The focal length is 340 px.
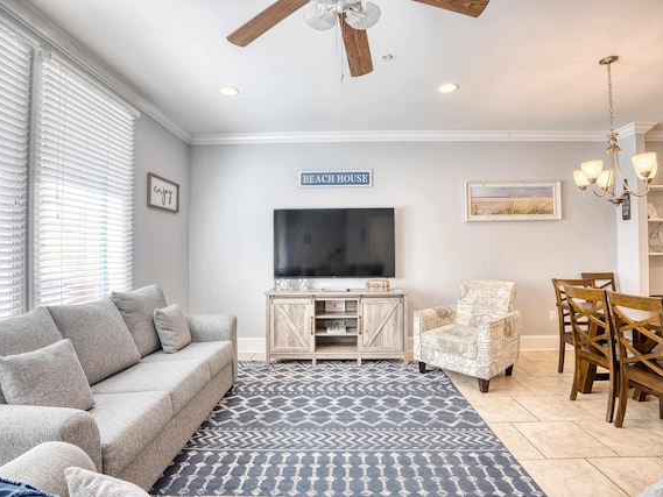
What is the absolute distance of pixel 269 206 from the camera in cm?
420

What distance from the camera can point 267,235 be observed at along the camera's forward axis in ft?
13.7

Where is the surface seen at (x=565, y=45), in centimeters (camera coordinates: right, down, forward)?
(167, -144, 240)

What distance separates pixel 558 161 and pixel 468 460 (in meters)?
3.75

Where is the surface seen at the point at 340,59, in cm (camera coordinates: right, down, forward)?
(7, -144, 257)

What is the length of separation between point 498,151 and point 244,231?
3.30m

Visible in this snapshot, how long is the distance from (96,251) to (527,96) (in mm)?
4009

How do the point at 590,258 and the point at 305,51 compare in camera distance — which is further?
the point at 590,258

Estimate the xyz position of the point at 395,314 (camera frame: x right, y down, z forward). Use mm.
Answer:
(696, 722, 3663)

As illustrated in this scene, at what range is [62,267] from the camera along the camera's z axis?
91.3 inches

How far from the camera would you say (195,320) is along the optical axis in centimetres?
298

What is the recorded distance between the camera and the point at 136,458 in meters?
1.59

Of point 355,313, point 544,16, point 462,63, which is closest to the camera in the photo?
point 544,16

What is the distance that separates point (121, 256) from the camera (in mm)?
2948

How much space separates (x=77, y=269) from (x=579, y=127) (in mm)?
5259

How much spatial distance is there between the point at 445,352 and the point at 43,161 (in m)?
3.45

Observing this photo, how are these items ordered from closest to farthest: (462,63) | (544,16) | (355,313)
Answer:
1. (544,16)
2. (462,63)
3. (355,313)

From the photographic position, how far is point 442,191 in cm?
416

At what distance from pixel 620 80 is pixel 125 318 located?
176 inches

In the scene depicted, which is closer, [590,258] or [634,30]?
[634,30]

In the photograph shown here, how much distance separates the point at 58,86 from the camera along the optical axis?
7.50 feet

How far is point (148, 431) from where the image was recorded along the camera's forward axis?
162cm

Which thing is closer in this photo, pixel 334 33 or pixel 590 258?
pixel 334 33
